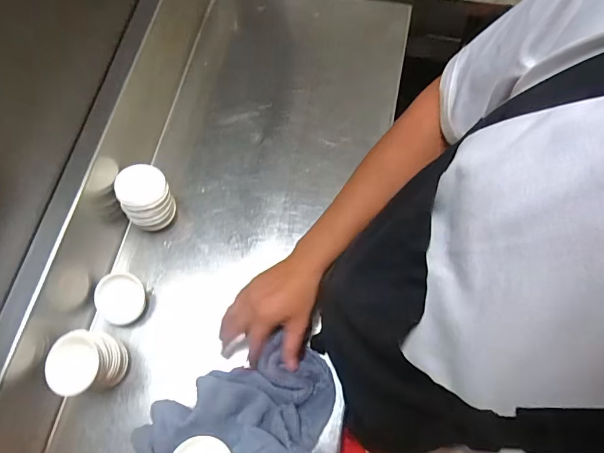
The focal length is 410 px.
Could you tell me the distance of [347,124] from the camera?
30.71 inches

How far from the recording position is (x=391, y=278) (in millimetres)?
354

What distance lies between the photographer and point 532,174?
25.8 cm

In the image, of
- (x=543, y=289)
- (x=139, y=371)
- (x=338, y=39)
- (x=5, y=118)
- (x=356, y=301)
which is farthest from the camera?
(x=338, y=39)

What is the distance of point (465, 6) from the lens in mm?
942

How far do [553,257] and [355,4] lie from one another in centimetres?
80.7

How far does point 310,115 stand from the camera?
78.5cm

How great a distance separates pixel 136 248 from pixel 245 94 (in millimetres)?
356

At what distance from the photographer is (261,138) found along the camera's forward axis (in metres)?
0.758

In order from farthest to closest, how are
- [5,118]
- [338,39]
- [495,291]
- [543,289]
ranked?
[338,39], [5,118], [495,291], [543,289]

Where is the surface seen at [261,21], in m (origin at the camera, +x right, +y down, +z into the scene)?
(-0.085, -0.408, 0.864)

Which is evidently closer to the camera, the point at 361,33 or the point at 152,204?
the point at 152,204

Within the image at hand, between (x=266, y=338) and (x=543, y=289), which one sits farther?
(x=266, y=338)

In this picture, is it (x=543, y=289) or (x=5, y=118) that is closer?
(x=543, y=289)

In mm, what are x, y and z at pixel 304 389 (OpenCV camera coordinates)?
(3, 222, 541)

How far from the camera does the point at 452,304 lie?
30.5 centimetres

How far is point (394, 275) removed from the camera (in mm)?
353

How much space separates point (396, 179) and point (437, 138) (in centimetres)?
5.9

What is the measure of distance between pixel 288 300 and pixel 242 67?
50.8 cm

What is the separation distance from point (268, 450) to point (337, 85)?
652mm

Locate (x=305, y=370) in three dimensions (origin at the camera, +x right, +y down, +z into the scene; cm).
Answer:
(0.4, 20.2, 55.9)

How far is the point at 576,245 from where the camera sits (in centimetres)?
23.2

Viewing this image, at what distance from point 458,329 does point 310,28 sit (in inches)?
29.26
